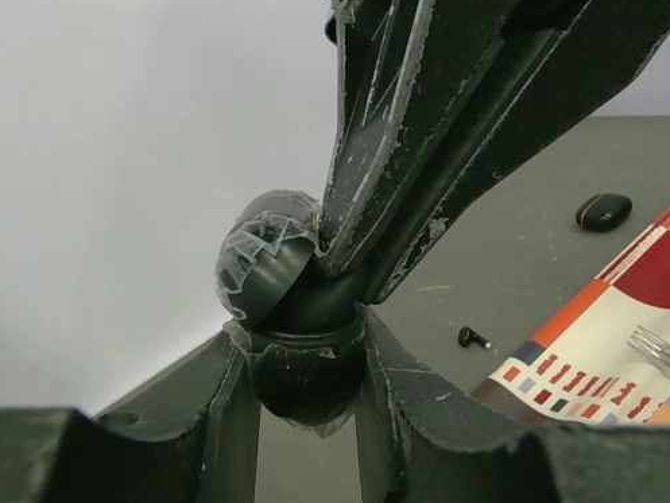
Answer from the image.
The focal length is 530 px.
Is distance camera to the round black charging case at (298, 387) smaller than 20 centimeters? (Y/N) Y
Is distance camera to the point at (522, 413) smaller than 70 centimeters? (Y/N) Y
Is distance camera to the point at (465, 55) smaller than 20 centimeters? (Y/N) Y
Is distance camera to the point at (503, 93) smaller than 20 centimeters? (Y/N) Y
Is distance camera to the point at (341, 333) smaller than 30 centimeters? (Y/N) Y
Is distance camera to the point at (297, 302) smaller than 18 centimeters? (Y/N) Y
